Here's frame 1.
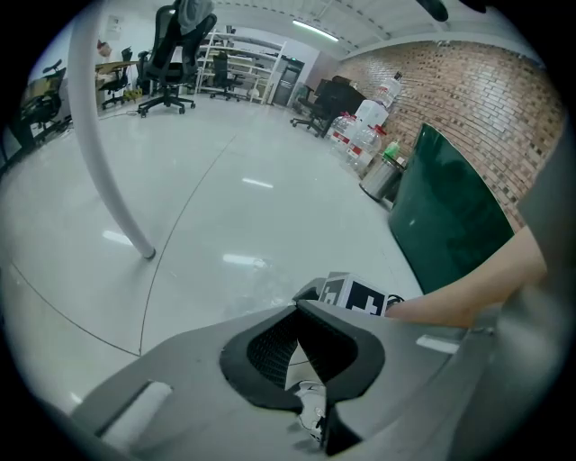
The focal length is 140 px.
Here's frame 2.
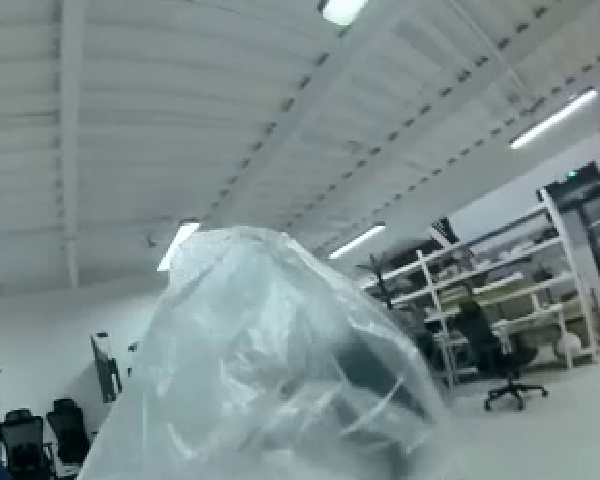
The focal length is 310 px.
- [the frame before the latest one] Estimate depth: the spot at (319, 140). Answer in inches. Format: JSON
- {"estimate_in": 67.5}
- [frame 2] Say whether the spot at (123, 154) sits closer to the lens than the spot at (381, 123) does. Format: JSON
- {"estimate": true}
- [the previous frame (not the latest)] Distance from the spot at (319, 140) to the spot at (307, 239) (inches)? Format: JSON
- {"estimate_in": 74.9}
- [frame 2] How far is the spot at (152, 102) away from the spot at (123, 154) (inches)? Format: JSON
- {"estimate_in": 21.4}
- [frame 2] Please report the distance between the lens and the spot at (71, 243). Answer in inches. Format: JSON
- {"estimate_in": 106.4}
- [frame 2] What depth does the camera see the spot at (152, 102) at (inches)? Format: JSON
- {"estimate_in": 80.8}
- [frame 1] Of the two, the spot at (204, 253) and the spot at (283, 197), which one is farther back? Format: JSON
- {"estimate": "spot at (283, 197)"}
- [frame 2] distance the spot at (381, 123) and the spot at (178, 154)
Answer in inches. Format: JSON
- {"estimate_in": 77.3}
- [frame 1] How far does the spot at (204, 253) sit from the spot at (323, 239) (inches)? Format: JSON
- {"estimate_in": 14.2}
